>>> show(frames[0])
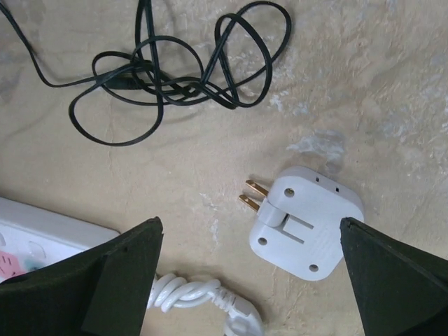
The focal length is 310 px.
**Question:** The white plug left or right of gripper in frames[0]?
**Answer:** right

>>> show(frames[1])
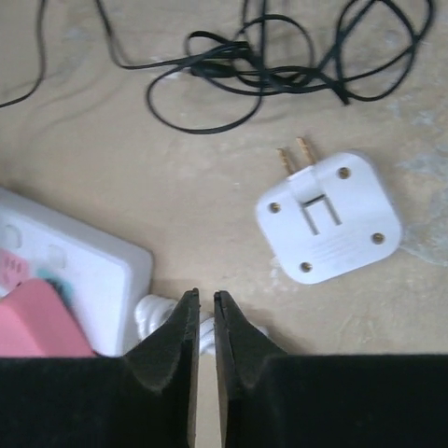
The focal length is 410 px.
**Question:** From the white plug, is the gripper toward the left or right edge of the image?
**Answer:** left

